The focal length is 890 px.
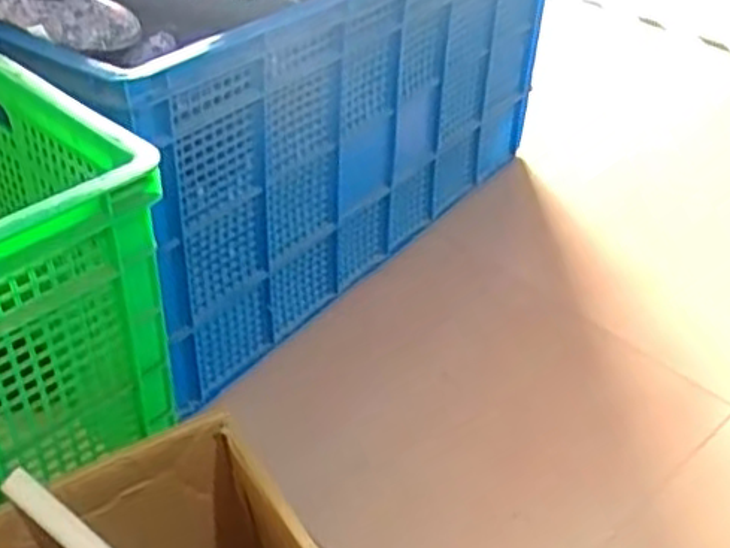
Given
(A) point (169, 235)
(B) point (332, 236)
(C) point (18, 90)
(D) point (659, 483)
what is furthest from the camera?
(B) point (332, 236)

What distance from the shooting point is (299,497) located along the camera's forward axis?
4.082ft

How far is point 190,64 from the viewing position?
38.24 inches

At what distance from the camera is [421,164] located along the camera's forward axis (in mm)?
1493

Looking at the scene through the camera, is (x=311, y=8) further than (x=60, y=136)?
Yes

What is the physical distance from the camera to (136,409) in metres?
0.902

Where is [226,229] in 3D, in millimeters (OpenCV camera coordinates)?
(-181, -59, 1153)

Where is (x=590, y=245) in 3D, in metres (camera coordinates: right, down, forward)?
(0.402, -0.051, 1.591)

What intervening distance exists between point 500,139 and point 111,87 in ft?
3.025

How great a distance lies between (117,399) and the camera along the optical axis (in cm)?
88.1

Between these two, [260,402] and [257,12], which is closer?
[257,12]

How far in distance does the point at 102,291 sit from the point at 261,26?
40.5 cm

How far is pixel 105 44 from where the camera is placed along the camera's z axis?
97.6 centimetres

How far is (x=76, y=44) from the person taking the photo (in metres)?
0.990

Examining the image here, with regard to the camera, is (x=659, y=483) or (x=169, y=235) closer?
(x=169, y=235)

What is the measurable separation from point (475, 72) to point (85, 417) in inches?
36.35

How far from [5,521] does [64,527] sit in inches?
2.16

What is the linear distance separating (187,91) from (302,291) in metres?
0.444

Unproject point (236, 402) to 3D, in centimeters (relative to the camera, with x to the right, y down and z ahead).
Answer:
(-18.5, 18.4, 127.7)

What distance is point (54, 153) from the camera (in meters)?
0.897

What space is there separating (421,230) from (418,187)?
3.65 inches

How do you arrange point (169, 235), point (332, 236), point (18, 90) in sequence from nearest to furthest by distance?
point (18, 90) → point (169, 235) → point (332, 236)

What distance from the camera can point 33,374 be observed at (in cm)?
79.7
